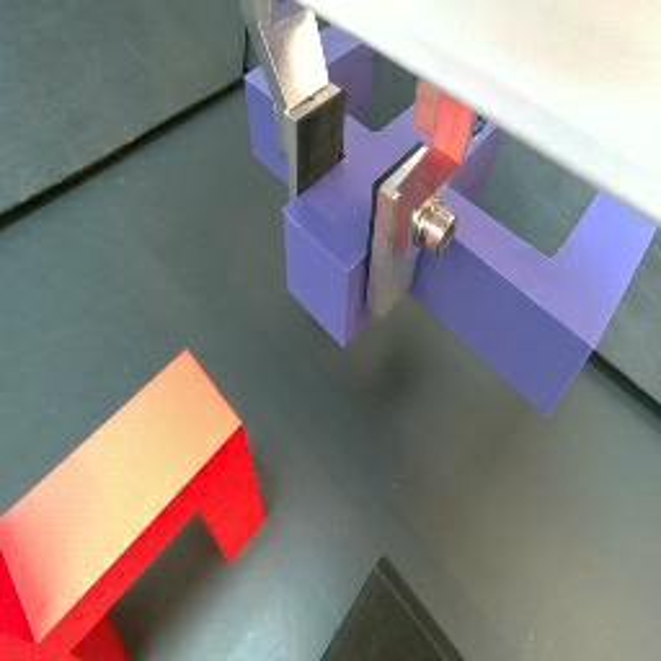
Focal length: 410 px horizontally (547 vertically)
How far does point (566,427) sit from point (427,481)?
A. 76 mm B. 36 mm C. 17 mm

A.

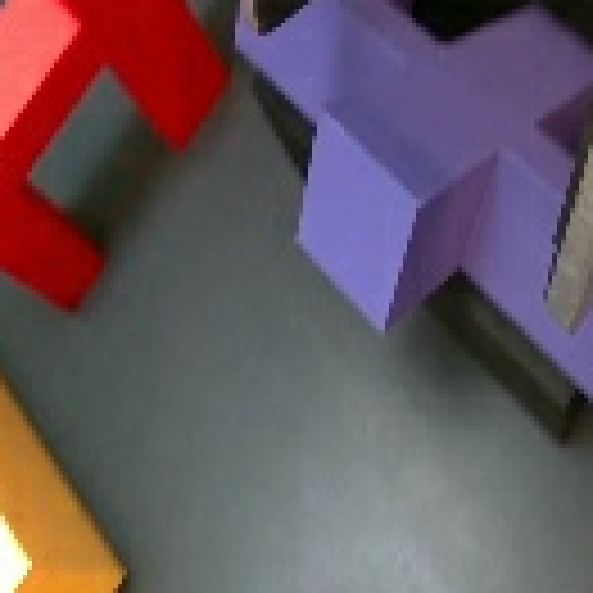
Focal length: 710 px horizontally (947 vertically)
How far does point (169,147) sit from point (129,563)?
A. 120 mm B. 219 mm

A.

